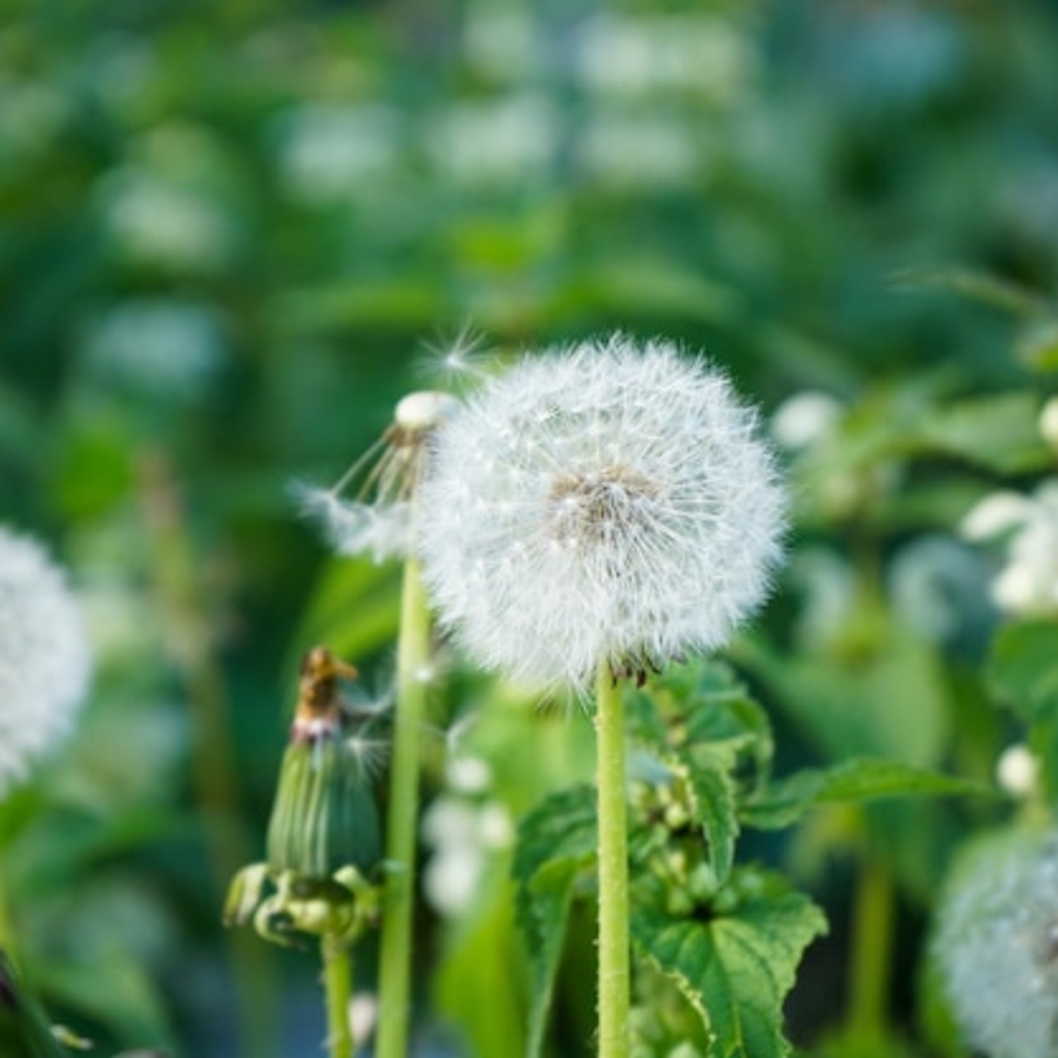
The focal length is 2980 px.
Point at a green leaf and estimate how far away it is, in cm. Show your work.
Position in the image: (851, 790)
Endpoints: (744, 808), (995, 790)
Span in the image = sqrt((995 - 744)^2 + (808 - 790)^2) = 252 px
True span: about 3.3 cm
Depth = focal length * true span / span in the image = 2980 * 3.3 / 252 = 39.0 cm
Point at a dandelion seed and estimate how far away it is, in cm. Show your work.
Position in the image: (600, 513)
Endpoints: (427, 584), (764, 445)
Span in the image = sqrt((764 - 427)^2 + (584 - 445)^2) = 365 px
True span: about 4.4 cm
Depth = focal length * true span / span in the image = 2980 * 4.4 / 365 = 35.9 cm
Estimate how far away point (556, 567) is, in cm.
35.5
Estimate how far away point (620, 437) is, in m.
0.362
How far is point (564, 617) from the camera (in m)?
0.353
